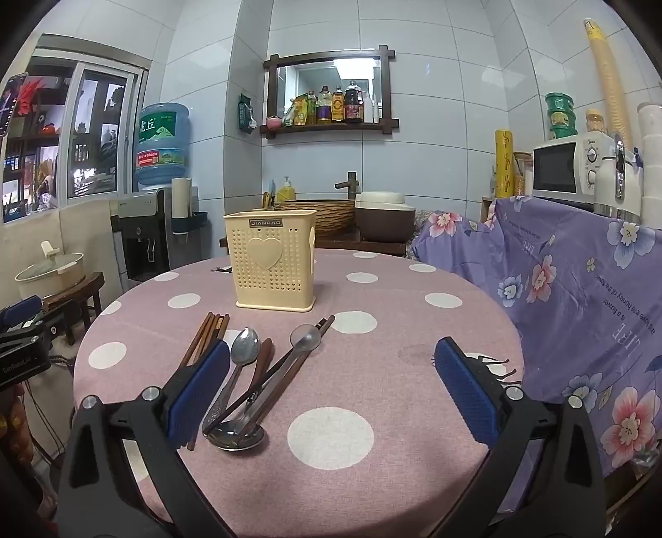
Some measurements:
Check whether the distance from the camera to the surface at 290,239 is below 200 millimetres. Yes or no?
No
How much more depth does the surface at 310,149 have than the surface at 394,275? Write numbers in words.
Seven hundred forty-seven millimetres
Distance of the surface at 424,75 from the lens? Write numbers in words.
One thousand seventy-four millimetres
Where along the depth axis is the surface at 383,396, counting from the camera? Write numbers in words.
Two hundred twenty-four millimetres
